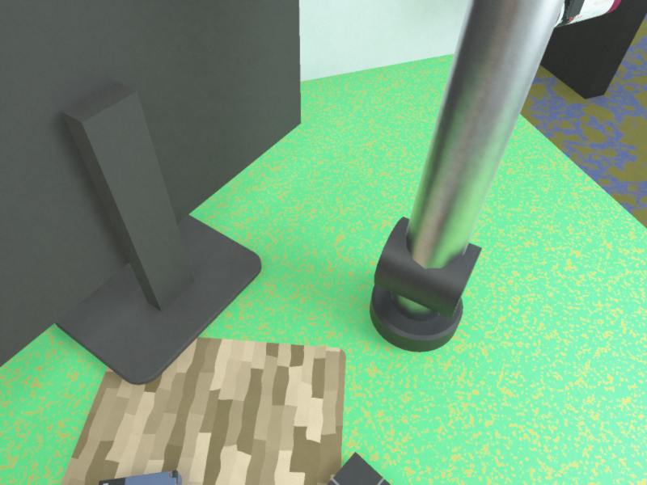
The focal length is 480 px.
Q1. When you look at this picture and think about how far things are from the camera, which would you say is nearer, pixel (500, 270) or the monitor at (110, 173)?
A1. the monitor at (110, 173)

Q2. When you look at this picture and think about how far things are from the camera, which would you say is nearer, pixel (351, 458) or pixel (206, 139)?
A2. pixel (351, 458)

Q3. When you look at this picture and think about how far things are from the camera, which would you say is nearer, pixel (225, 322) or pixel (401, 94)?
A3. pixel (225, 322)

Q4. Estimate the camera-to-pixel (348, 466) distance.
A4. 46.5 centimeters

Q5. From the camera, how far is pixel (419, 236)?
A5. 47.0 centimeters

